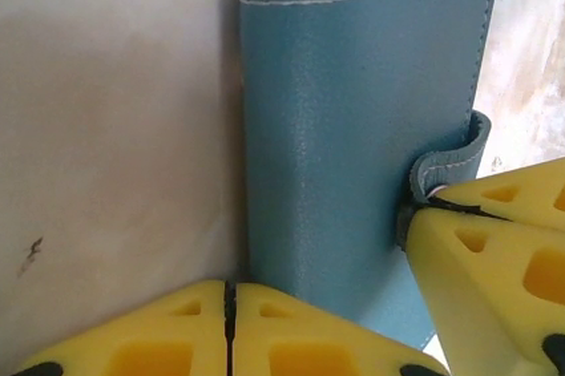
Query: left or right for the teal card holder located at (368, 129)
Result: right
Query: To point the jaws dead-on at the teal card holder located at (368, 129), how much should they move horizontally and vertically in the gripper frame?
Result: right by 0.9 inches and up by 1.2 inches
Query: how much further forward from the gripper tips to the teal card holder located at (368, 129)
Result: 0.4 inches
